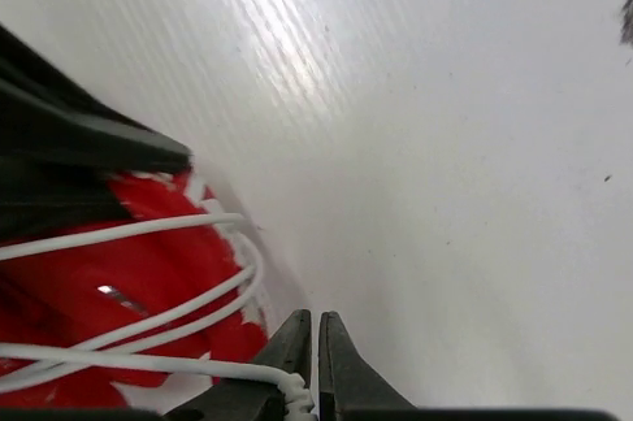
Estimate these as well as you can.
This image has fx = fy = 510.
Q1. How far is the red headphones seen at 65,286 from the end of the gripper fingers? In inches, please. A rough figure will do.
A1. Around 3 inches

